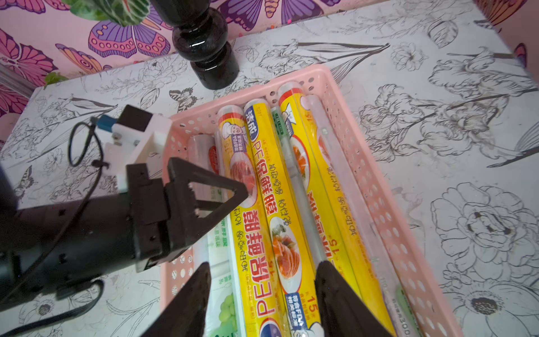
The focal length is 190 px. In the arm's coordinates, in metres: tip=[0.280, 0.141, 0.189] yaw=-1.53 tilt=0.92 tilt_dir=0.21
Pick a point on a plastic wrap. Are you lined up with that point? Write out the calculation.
Plastic wrap: at (271, 209)
Spot straight below the gripper: (288, 267)
Gap right in the picture ≈ -0.017 m
Gap up in the picture ≈ 0.055 m
Picture right, in the arm's axes = (cos(yaw), sin(yaw)) = (cos(-1.53), sin(-1.53)) = (0.041, -0.999)
Picture up, in the arm's axes = (-sin(yaw), cos(yaw)) = (0.999, 0.041)
Move = gap right · picture right + gap up · picture up = -0.017 · (0.041, -0.999) + 0.055 · (0.999, 0.041) = (0.054, 0.019) m
New position = tip + move = (0.280, 0.141) + (0.054, 0.019) = (0.334, 0.160) m
Distance to move = √(0.054² + 0.019²) = 0.057 m
Lined up (within 0.02 m)? 0.057 ≥ 0.02, so no
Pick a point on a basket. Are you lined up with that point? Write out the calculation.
Basket: at (376, 181)
Spot straight below the gripper: (288, 267)
Gap right in the picture ≈ 0.096 m
Gap up in the picture ≈ 0.078 m
Picture right, in the arm's axes = (cos(yaw), sin(yaw)) = (cos(-1.53), sin(-1.53)) = (0.041, -0.999)
Picture up, in the arm's axes = (-sin(yaw), cos(yaw)) = (0.999, 0.041)
Move = gap right · picture right + gap up · picture up = 0.096 · (0.041, -0.999) + 0.078 · (0.999, 0.041) = (0.082, -0.093) m
New position = tip + move = (0.280, 0.141) + (0.082, -0.093) = (0.362, 0.048) m
Distance to move = √(0.082² + (-0.093)²) = 0.124 m
Lined up (within 0.02 m)? 0.124 ≥ 0.02, so no
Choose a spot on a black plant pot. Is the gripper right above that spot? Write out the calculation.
Black plant pot: at (210, 52)
Spot straight below the gripper: (288, 267)
Gap right in the picture ≈ -0.122 m
Gap up in the picture ≈ 0.315 m
Picture right, in the arm's axes = (cos(yaw), sin(yaw)) = (cos(-1.53), sin(-1.53)) = (0.041, -0.999)
Picture up, in the arm's axes = (-sin(yaw), cos(yaw)) = (0.999, 0.041)
Move = gap right · picture right + gap up · picture up = -0.122 · (0.041, -0.999) + 0.315 · (0.999, 0.041) = (0.310, 0.135) m
New position = tip + move = (0.280, 0.141) + (0.310, 0.135) = (0.590, 0.276) m
Distance to move = √(0.310² + 0.135²) = 0.338 m
Lined up (within 0.02 m)? 0.338 ≥ 0.02, so no
